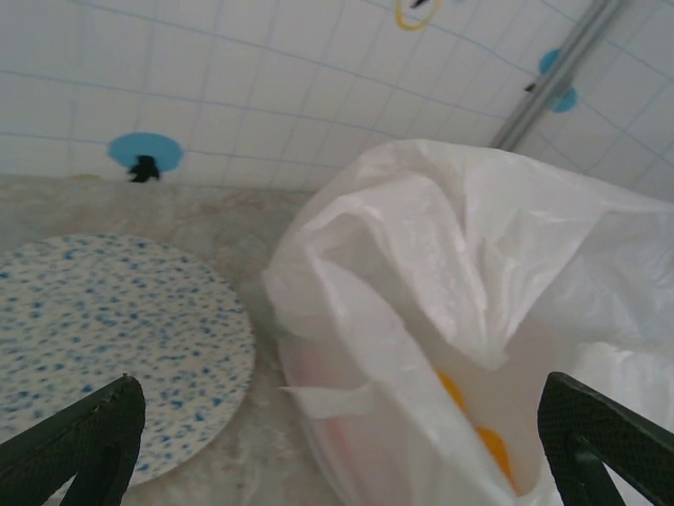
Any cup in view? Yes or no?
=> No
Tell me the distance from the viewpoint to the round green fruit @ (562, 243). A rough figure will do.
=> The camera can't see the round green fruit from here.
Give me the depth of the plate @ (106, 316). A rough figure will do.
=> It's roughly 375 millimetres from the lens.
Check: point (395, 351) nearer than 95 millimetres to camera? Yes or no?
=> No
